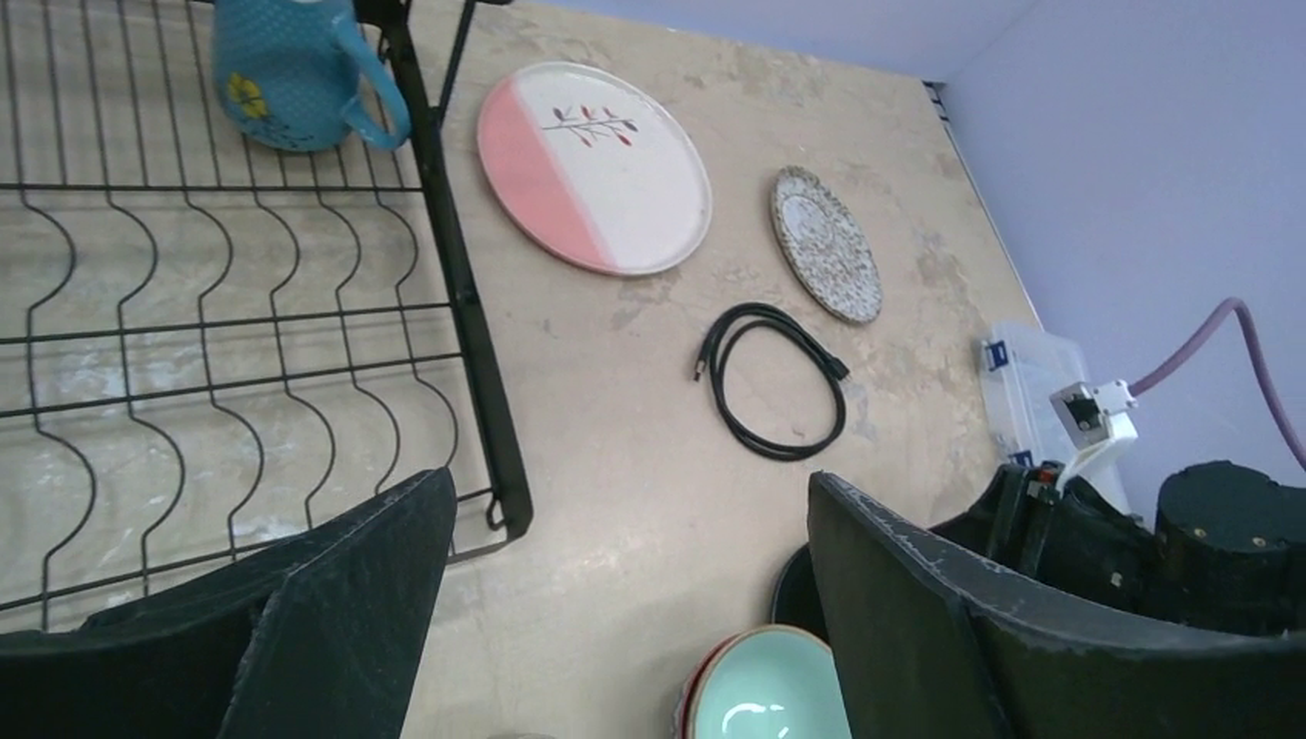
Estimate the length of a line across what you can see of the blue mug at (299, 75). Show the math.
True size ≈ 10.2 cm
Edge pixels: (214, 75), (388, 75)
Apparent size = 388 − 214 = 174 px
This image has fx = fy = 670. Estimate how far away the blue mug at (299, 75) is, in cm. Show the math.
Depth = focal length × true size ÷ apparent size = 670 × 10.2 ÷ 174 = 39.3 cm
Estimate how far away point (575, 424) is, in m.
0.47
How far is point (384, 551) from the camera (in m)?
0.11
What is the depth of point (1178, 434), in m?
0.75
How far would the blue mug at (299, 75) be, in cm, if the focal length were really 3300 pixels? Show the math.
Depth = focal length × true size ÷ apparent size = 3300 × 10.2 ÷ 174 = 193.4 cm
